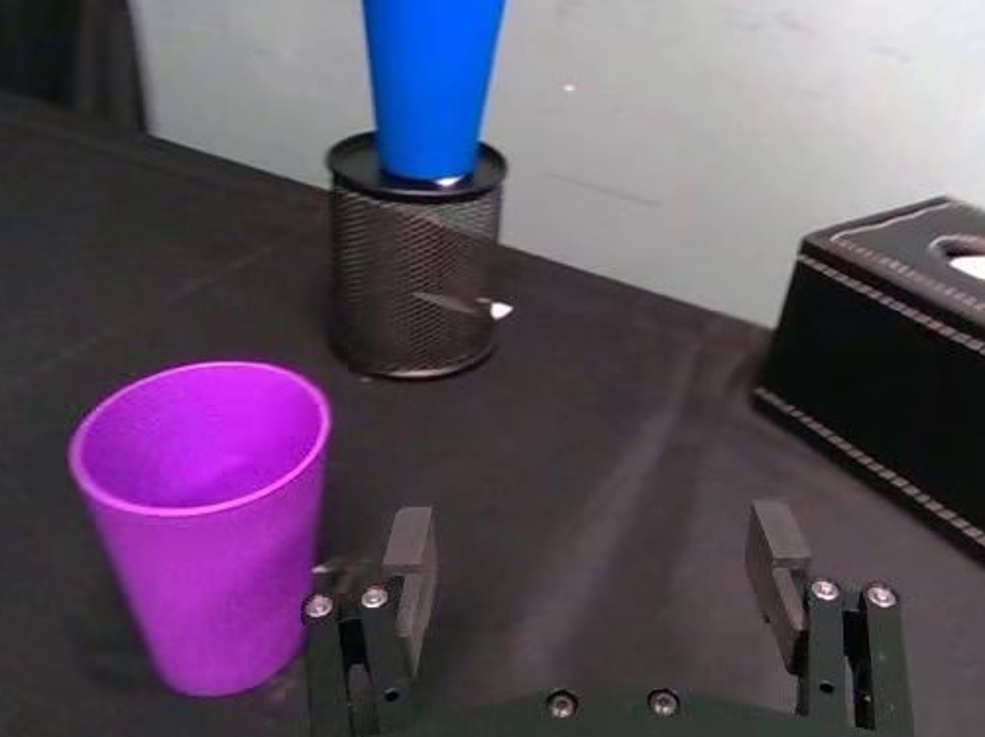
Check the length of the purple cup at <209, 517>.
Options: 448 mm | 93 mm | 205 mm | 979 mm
93 mm
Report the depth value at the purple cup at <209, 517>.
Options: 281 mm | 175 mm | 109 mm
175 mm
